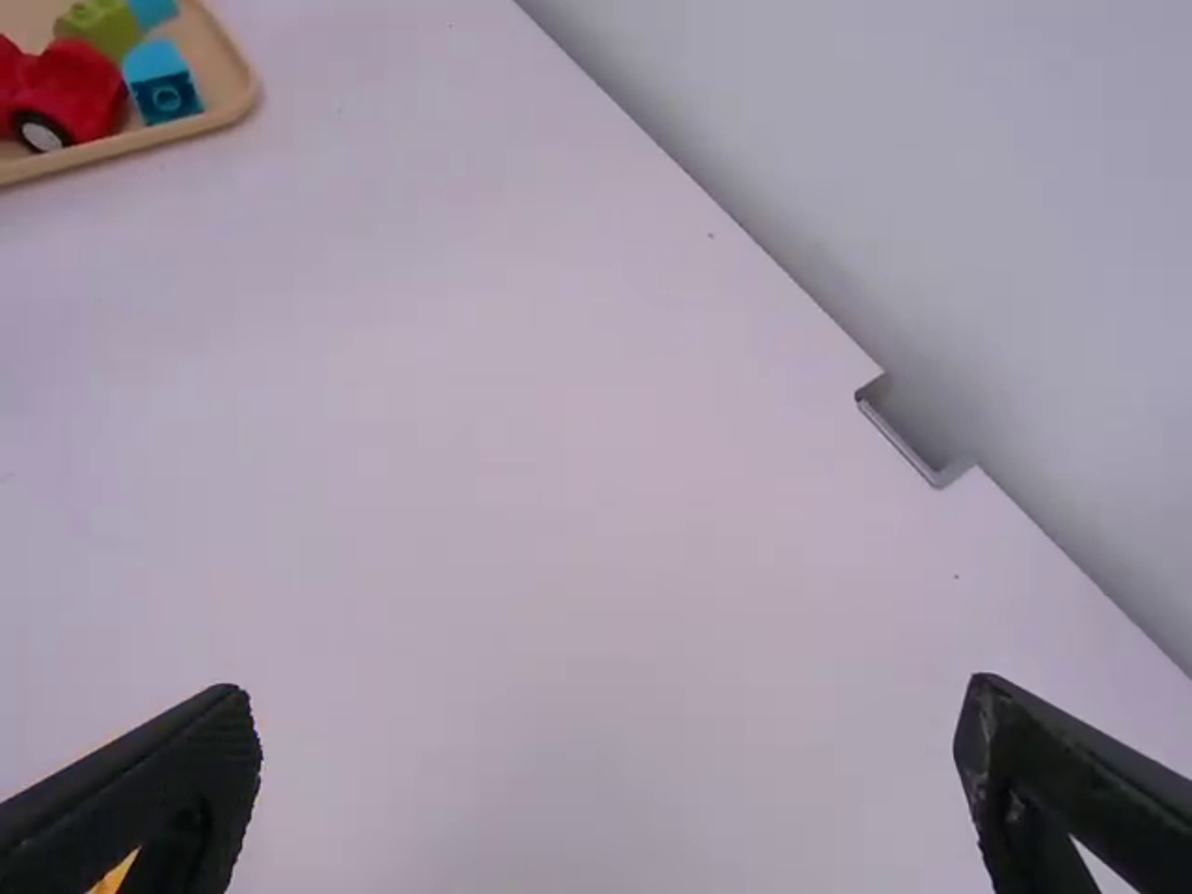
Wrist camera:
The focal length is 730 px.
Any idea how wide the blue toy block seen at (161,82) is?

Around 3.3 cm.

